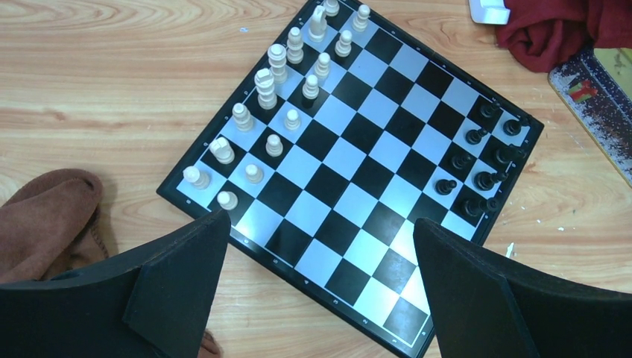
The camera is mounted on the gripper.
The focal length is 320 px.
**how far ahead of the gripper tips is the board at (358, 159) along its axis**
Roughly 13.5 cm.

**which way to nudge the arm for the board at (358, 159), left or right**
Right.

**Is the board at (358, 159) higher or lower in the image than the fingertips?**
Higher.

